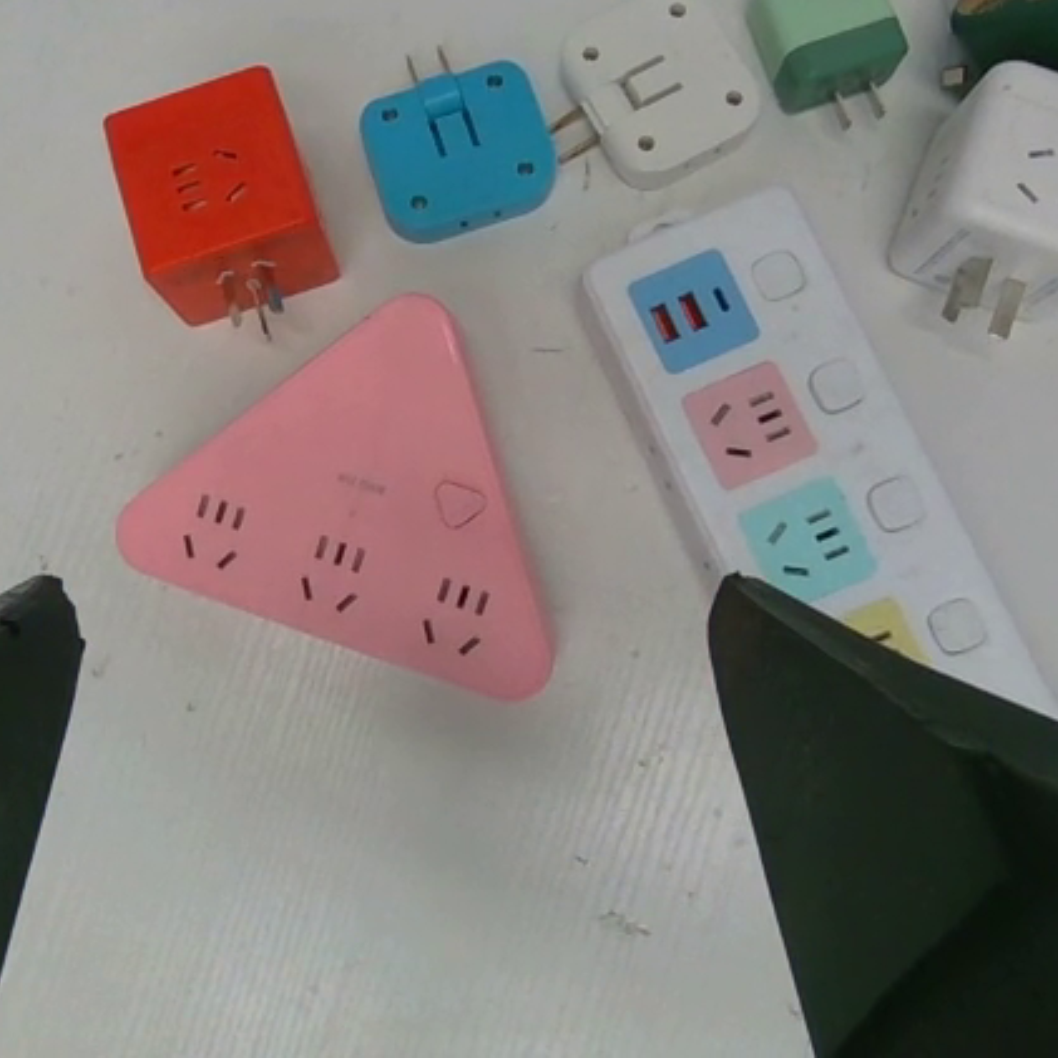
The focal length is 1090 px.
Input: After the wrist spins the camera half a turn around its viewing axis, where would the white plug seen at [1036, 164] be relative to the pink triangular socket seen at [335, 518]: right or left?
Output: left
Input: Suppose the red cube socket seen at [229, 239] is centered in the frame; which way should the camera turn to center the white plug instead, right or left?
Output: right
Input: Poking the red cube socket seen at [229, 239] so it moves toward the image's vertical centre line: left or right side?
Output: left
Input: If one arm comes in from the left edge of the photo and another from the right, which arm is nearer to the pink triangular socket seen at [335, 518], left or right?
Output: left
